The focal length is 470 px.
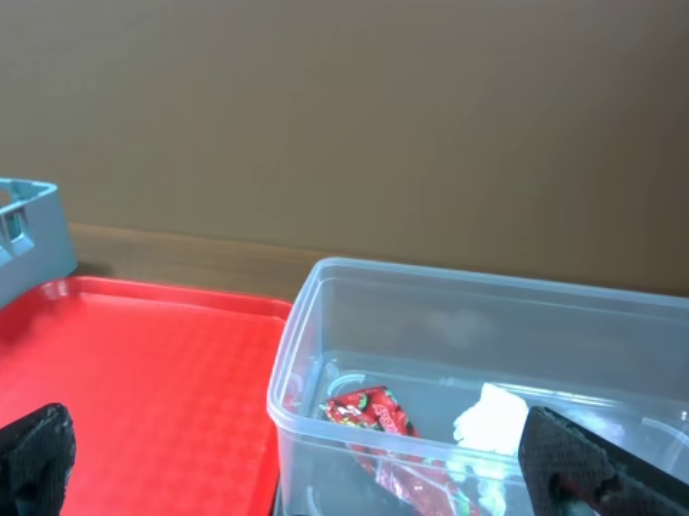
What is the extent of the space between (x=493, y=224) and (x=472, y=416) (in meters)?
0.31

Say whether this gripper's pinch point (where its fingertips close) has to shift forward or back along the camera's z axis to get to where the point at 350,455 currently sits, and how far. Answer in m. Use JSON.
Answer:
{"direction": "forward", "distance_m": 0.120}

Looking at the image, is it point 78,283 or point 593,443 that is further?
point 78,283

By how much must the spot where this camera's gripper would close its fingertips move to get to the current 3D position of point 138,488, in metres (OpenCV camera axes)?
(-0.119, 0.110, 0.183)

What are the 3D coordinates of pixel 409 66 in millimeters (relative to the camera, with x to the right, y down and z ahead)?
(72, -218, 536)

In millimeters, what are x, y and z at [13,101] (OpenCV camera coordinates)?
(-451, -215, 586)

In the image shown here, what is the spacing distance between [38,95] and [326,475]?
24.62 inches

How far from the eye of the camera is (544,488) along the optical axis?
0.09m

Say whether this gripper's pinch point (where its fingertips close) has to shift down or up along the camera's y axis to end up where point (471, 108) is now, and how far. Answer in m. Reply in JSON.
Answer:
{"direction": "up", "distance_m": 0.207}

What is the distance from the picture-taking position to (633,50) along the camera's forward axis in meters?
0.52

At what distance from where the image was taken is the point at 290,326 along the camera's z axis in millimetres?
282

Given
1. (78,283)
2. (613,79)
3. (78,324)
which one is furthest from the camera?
(613,79)

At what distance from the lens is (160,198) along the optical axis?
0.63 m

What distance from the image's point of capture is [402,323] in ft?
1.27

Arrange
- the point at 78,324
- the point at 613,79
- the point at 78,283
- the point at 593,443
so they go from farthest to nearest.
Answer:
the point at 613,79
the point at 78,283
the point at 78,324
the point at 593,443

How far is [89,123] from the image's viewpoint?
591mm

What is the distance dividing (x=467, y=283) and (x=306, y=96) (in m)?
0.32

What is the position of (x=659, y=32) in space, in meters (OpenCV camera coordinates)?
(0.321, -0.232, 0.509)

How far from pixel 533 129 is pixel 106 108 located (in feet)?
1.74

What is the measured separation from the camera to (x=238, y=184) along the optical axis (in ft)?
2.00

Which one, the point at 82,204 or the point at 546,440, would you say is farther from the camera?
the point at 82,204

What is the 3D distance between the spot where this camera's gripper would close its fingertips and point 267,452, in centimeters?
24.6

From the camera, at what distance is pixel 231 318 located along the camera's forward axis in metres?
0.46

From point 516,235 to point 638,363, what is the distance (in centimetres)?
26.2

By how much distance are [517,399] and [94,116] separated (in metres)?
0.59

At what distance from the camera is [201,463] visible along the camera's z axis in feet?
0.98

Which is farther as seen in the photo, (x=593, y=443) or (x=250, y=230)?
(x=250, y=230)
